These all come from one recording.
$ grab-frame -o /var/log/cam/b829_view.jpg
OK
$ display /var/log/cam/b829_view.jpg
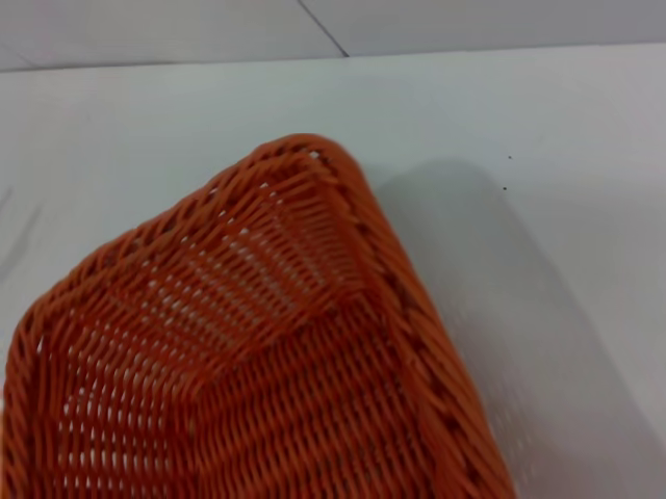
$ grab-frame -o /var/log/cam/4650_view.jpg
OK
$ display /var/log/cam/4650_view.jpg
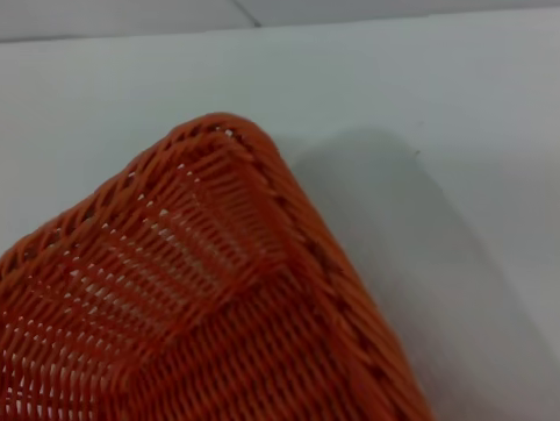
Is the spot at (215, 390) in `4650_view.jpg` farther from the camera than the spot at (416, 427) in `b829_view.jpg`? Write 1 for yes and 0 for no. 1
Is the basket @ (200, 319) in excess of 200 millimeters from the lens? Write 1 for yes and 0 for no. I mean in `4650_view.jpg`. 1
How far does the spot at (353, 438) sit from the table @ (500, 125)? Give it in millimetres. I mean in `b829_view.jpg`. 171
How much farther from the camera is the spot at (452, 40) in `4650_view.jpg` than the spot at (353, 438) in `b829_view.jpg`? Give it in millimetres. 67
